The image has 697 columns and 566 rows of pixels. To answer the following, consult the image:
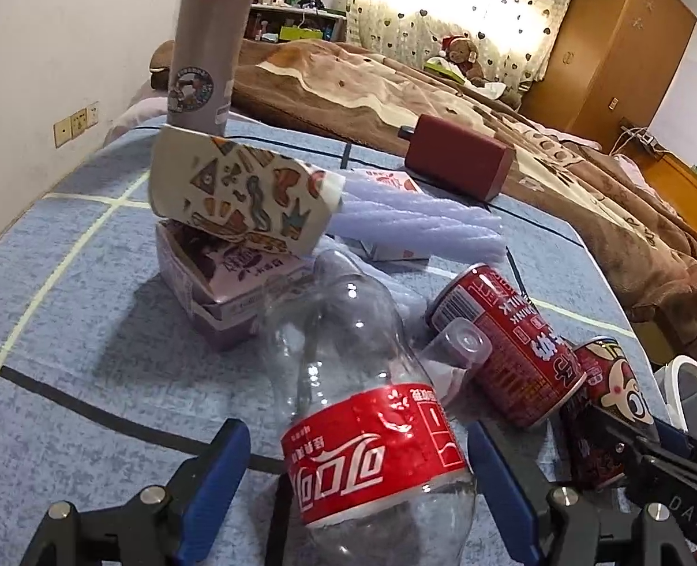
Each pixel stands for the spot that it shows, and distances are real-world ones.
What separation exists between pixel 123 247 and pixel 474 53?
2535 mm

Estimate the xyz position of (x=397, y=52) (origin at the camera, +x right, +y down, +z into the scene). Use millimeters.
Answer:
(332, -1670, 2143)

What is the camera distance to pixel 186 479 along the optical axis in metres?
0.07

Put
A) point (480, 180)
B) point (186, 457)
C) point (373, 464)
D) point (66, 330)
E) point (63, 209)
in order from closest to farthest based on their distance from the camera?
point (373, 464)
point (186, 457)
point (66, 330)
point (63, 209)
point (480, 180)

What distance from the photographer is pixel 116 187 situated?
0.783 ft

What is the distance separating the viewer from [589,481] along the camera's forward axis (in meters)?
0.14

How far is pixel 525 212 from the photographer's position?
15.66 inches

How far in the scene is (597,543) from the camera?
45 millimetres

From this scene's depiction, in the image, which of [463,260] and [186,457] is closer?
[186,457]

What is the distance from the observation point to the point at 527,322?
15.9 cm

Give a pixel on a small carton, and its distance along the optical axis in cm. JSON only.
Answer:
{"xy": [224, 284], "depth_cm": 14.4}

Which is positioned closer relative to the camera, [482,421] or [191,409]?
[482,421]

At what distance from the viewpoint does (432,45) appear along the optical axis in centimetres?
208.5

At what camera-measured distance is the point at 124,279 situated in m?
0.17

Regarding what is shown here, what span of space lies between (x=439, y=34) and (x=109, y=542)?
2795mm

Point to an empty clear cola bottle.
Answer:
(363, 428)

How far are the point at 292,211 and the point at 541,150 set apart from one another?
1202 mm

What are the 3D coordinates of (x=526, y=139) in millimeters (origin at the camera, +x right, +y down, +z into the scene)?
(620, -532, 1082)

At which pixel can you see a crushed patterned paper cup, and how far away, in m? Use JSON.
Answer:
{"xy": [242, 198], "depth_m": 0.134}

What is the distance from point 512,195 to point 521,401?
1.707 ft
